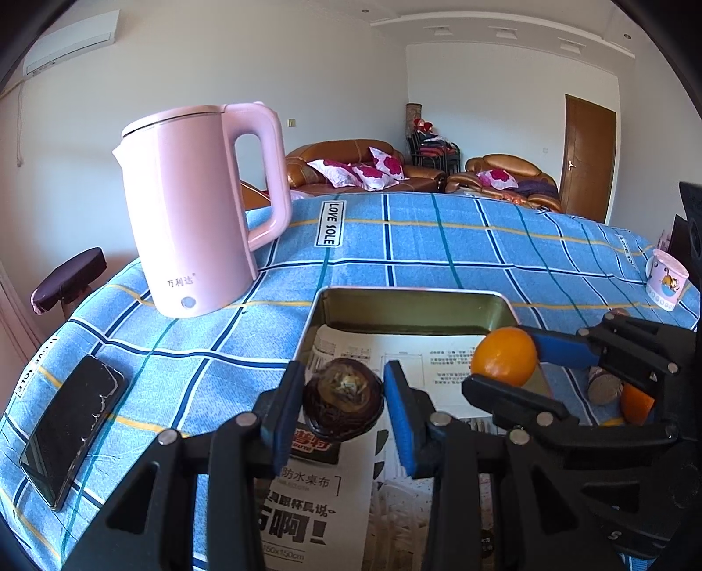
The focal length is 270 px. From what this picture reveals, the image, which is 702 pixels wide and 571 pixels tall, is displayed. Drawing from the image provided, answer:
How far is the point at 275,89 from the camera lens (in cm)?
192.5

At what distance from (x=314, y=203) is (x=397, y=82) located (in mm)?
4322

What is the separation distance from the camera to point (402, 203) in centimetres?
38.4

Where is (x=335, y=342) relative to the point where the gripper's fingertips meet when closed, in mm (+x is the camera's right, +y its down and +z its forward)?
(-6, -1, 85)

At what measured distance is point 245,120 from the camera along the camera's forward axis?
0.21 m

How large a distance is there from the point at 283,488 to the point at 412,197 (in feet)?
1.33

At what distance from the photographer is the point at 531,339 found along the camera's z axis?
0.375ft

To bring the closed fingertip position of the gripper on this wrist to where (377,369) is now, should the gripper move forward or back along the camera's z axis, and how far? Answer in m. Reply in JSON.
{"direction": "forward", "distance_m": 0.064}

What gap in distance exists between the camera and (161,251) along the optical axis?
0.725 feet

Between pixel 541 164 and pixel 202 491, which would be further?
pixel 541 164

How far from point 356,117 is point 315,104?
71.5 centimetres

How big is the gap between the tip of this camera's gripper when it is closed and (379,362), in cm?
7.6

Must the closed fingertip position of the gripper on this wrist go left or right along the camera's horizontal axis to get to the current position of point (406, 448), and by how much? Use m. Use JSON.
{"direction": "right", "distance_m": 0.020}

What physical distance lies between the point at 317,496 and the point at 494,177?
139.95 inches

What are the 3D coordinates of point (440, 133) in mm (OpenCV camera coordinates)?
(1542, -2660, 3469)

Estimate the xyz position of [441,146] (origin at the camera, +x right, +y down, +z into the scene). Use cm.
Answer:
(137.8, -217.0, 315.3)

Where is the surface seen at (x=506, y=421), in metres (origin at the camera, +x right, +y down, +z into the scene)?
(0.067, 0.049, 0.087)

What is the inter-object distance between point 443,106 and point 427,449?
467.2 cm

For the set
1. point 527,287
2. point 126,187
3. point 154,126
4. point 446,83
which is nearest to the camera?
point 154,126

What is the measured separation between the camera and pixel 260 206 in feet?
3.25

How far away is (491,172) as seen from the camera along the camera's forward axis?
8.986ft

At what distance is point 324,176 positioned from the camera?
7.049 feet

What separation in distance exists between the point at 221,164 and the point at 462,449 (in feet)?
0.94

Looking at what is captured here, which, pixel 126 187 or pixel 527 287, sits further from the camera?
pixel 527 287

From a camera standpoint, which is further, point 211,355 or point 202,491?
point 211,355

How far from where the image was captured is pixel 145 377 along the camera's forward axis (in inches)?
7.25

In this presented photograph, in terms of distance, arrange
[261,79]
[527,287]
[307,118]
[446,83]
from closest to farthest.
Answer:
[527,287] → [261,79] → [307,118] → [446,83]
